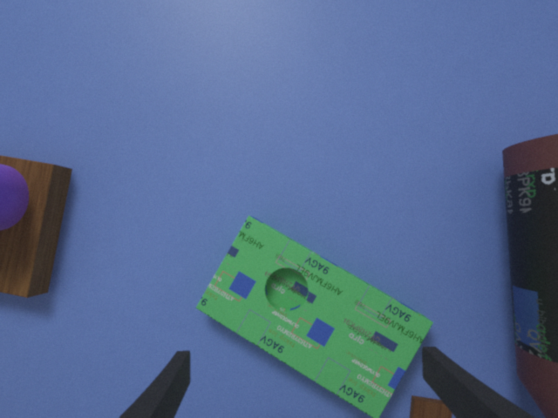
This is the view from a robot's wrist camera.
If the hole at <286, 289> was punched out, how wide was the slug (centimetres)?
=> 2.5
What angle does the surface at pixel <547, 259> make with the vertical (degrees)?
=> 30
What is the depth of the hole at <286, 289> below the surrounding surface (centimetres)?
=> 0.8
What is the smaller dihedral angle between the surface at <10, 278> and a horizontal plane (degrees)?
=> 0
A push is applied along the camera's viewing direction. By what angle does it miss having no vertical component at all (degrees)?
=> 85
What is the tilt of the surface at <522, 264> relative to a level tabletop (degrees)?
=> 85
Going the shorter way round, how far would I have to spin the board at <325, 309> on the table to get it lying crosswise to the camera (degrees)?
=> 30
